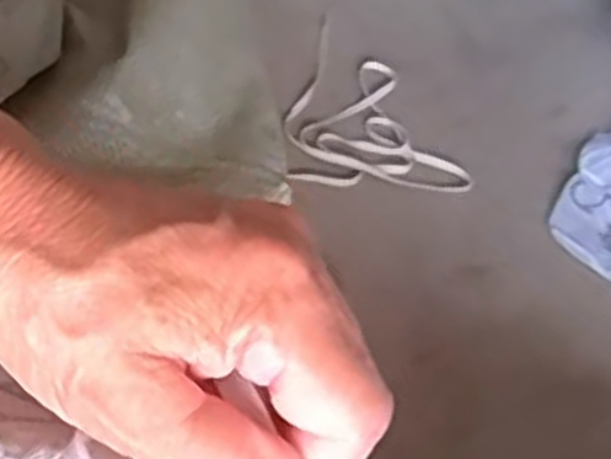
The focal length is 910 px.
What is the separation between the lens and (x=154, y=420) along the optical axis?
0.639 ft

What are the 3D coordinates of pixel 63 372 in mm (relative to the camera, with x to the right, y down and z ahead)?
(-53, 31, 193)

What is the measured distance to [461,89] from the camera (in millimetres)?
1061

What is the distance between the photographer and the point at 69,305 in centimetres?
19.1

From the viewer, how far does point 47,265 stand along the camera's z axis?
0.631 feet

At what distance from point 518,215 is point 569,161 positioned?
0.083 m

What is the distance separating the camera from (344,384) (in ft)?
0.689

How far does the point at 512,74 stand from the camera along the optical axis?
1.074m

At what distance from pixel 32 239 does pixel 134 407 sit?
0.144 feet

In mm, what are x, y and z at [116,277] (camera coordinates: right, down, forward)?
(-41, 10, 194)

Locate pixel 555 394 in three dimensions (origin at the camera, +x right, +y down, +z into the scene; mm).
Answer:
(183, 132, 785)

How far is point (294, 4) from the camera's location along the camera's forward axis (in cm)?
104.5

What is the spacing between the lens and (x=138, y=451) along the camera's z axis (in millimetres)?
197

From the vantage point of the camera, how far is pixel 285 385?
208mm
